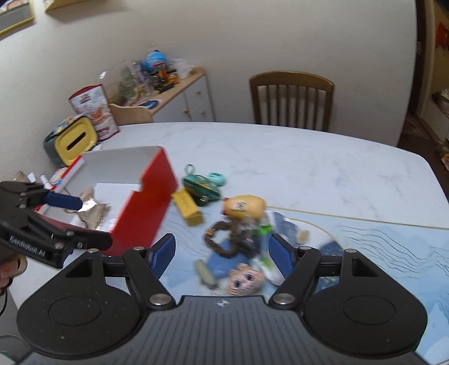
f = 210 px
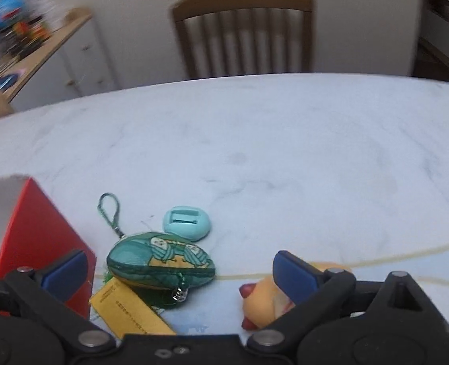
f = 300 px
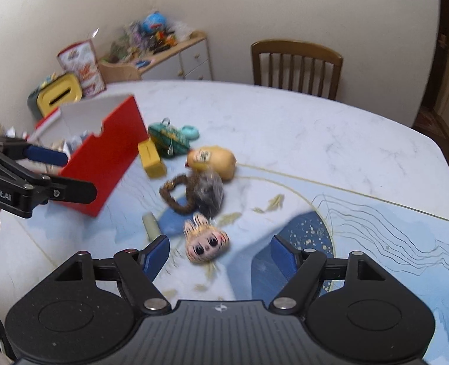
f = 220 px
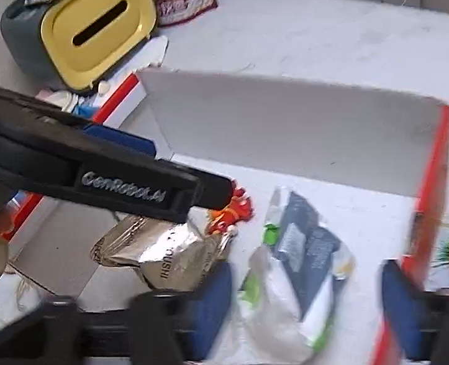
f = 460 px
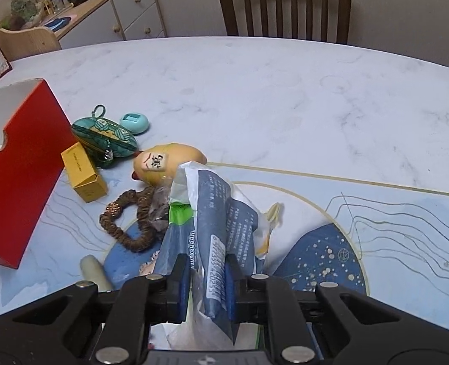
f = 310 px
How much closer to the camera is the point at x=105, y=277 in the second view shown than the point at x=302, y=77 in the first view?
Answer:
68.8 centimeters
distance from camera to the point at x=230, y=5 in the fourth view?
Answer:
68.7 centimeters
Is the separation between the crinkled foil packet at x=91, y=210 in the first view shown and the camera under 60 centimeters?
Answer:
yep
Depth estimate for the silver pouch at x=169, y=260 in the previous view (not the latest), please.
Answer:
34.5 centimeters
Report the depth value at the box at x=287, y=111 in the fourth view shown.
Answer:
36.6 centimeters
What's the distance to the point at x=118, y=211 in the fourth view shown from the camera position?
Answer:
16.8 centimeters
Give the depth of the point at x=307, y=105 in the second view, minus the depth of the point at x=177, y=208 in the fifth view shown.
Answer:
20.6 centimeters
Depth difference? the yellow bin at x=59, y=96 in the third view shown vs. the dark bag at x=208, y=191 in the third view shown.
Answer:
27.9 centimeters
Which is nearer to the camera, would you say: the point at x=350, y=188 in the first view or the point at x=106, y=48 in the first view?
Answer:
the point at x=350, y=188 in the first view
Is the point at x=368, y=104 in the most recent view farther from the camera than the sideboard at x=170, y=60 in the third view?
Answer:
nope
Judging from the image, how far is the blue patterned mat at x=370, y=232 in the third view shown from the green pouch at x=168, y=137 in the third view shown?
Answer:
35.0 centimeters
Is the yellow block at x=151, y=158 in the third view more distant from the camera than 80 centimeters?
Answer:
nope
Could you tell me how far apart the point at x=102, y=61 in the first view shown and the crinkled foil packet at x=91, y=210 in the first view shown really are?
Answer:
85.7 centimeters
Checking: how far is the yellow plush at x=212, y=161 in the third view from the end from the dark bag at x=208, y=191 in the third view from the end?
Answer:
4.9 centimeters
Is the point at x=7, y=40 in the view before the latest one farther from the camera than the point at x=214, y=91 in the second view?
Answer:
yep
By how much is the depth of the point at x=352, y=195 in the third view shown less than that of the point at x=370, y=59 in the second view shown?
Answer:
75.1 centimeters
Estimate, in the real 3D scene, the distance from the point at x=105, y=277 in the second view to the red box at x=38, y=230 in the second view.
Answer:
8.0 centimeters
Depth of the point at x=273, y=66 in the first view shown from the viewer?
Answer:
101.6 centimeters
